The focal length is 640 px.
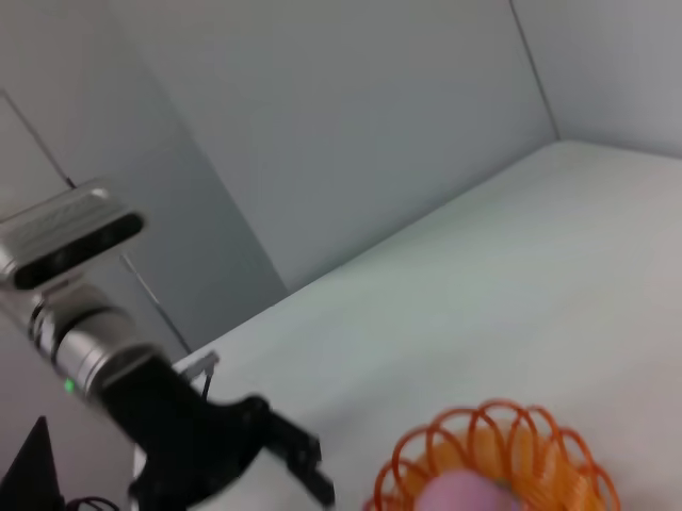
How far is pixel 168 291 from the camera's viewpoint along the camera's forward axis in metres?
1.141

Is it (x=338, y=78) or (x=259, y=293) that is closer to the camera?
(x=338, y=78)

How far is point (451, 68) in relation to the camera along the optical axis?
764mm

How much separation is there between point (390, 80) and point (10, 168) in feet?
2.082

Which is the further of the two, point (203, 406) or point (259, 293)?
point (259, 293)

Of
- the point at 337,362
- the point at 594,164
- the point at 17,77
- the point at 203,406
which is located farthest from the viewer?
the point at 17,77

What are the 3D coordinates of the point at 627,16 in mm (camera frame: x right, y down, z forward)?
(252, -218, 590)

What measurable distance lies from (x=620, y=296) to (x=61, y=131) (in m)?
0.866

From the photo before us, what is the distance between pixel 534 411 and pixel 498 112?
19.27 inches

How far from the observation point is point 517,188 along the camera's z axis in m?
0.719

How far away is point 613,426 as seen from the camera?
374 millimetres

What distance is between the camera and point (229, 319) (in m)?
1.183

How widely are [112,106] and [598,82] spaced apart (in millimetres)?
711

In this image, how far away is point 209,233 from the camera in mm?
1109

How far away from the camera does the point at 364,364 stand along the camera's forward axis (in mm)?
554

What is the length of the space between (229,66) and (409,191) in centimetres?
25.7

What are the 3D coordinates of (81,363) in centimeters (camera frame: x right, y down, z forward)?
(-16.3, 6.5, 39.7)

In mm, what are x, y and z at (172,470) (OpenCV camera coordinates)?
(-94, 114, 347)

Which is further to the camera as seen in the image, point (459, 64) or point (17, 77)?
point (17, 77)

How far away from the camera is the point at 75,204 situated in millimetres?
390

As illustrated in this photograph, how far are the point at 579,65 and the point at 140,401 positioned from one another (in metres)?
0.568

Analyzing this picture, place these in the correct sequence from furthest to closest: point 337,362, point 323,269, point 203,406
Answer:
point 323,269 → point 337,362 → point 203,406

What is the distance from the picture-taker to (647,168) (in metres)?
0.619
